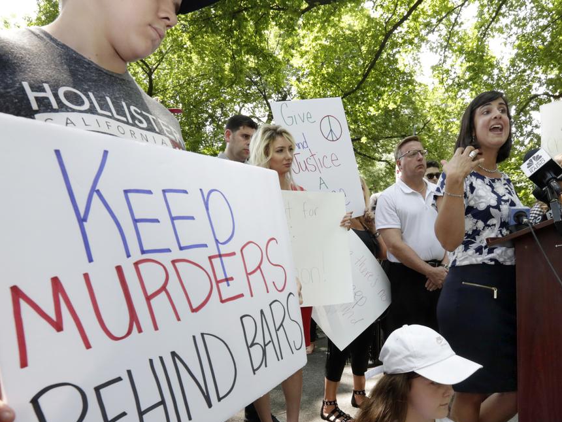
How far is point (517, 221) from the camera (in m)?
2.191
